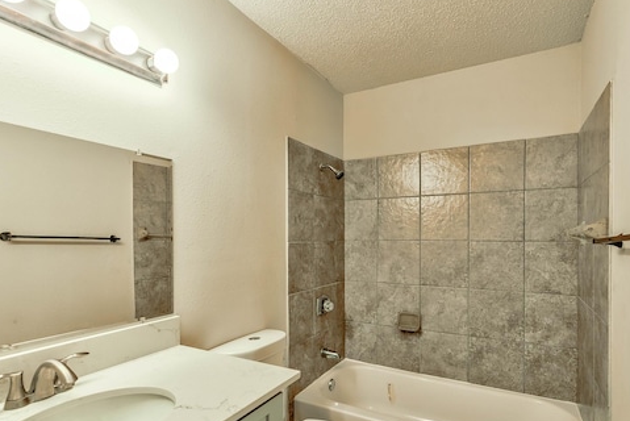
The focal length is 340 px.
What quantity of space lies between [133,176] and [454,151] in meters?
1.90

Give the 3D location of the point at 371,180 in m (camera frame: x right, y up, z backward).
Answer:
(0.41, 0.21, -2.51)

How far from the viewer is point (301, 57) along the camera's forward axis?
83.7 inches

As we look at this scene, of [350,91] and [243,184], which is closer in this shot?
[243,184]

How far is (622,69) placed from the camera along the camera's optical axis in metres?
1.18

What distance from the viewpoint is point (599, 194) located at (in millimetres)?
1442

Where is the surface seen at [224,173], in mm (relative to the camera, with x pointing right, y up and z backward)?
(-422, 168, -1573)

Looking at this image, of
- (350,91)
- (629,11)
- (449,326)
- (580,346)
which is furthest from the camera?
(350,91)

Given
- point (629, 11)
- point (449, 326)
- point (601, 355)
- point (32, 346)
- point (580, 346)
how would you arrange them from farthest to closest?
1. point (449, 326)
2. point (580, 346)
3. point (601, 355)
4. point (629, 11)
5. point (32, 346)

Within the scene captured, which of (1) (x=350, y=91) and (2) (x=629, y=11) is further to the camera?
(1) (x=350, y=91)

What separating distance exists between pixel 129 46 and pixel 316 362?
1.92 m

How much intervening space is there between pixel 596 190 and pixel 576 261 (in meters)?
0.61

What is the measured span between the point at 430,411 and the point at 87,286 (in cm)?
209

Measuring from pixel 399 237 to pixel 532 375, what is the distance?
1.13 metres

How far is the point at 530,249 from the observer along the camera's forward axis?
2.03m

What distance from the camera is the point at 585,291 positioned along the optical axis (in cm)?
168

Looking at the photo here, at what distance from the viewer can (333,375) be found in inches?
86.0

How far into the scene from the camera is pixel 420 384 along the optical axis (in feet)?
7.05

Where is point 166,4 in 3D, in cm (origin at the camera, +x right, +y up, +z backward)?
(-57, 78, -135)

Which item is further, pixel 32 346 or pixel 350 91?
pixel 350 91

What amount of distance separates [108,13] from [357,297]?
212cm

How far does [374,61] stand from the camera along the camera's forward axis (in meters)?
2.18

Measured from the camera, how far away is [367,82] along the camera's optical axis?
8.09ft
